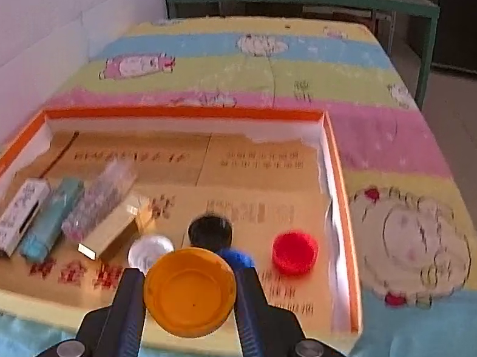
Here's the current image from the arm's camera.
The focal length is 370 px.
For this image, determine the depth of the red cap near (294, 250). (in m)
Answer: approximately 0.241 meters
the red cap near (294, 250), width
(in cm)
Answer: approximately 3.1 centimeters
